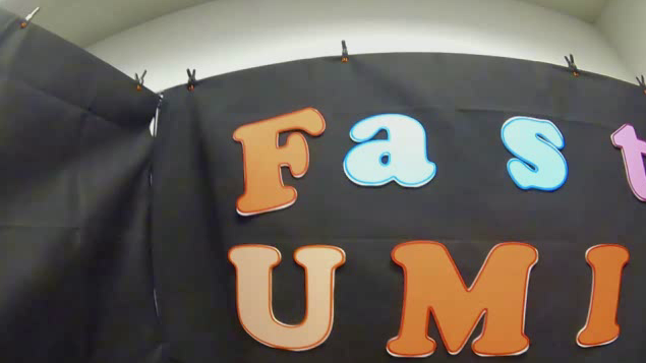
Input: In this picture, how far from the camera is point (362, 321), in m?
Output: 0.687
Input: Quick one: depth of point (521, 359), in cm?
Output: 55.9
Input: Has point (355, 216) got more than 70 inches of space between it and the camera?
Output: no
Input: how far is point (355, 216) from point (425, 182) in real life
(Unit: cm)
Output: 20.2
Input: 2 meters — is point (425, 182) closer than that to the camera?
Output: yes
